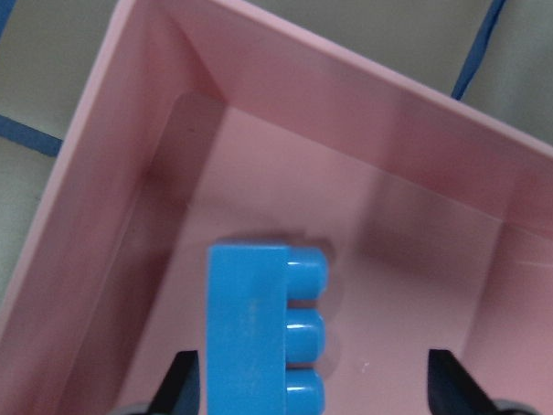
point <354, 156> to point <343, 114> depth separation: 2.2 in.
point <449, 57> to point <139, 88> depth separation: 3.6 in.
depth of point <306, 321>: 9.0 in.
